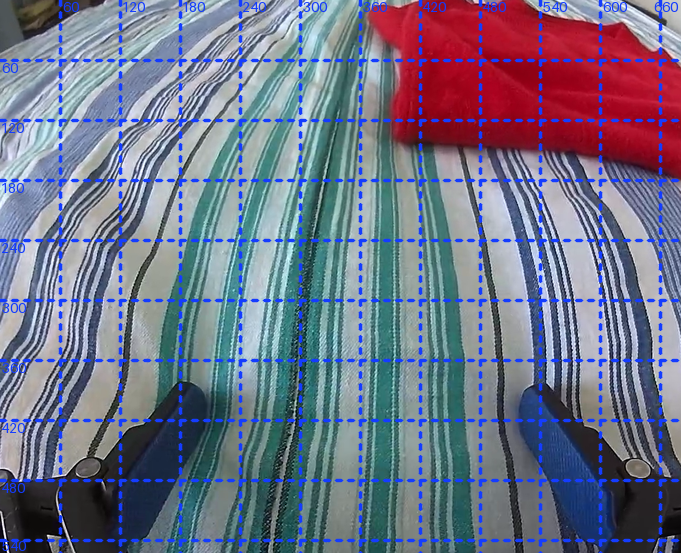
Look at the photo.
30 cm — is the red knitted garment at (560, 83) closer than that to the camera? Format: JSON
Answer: {"estimate": true}
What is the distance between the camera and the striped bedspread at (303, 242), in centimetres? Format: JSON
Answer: {"estimate_cm": 12.4}
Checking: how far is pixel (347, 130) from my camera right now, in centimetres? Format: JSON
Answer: {"estimate_cm": 16.3}
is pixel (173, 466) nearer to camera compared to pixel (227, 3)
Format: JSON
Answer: {"estimate": true}
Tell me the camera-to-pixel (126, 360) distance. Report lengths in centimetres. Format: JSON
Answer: {"estimate_cm": 10.0}
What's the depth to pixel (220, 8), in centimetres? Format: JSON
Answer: {"estimate_cm": 35.4}
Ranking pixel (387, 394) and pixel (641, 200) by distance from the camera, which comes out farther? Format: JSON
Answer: {"estimate": "pixel (641, 200)"}
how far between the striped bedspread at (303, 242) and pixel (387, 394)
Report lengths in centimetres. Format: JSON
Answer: {"estimate_cm": 5.7}
